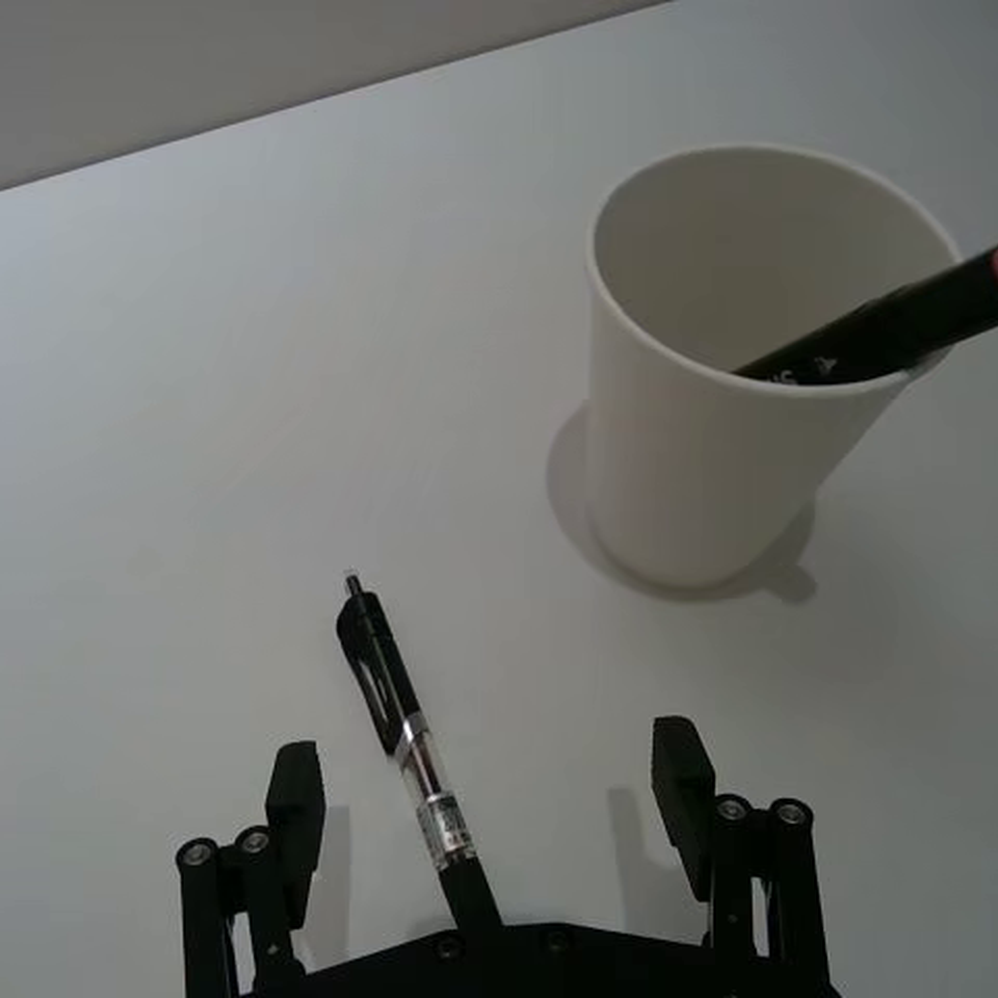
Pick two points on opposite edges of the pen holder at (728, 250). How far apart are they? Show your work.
Actual size ≈ 10.6 cm
Edges: (769, 540), (774, 147)
Apparent size = √((774 - 769)² + (540 - 147)²) = 393 px
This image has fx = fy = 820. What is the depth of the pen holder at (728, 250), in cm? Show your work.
Depth = focal length · actual size / apparent size = 820 · 10.6 / 393 = 22.1 cm
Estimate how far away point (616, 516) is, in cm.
25.0
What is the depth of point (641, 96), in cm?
43.1
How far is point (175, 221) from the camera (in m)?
0.374
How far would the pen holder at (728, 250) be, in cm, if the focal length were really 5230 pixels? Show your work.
Depth = focal length · actual size / apparent size = 5230 · 10.6 / 393 = 141.1 cm
